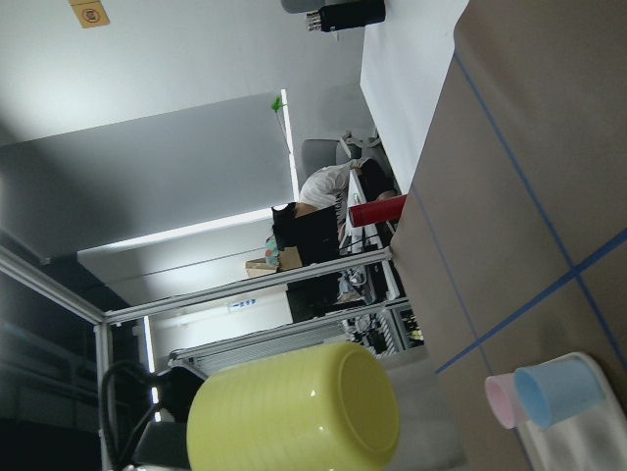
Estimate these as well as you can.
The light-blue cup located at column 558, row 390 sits 555 millimetres from the camera.
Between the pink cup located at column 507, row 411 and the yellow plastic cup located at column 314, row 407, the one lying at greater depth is the pink cup.
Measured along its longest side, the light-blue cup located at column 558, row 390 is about 98 millimetres.
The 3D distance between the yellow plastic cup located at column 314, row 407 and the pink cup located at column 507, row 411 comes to 536 millimetres.
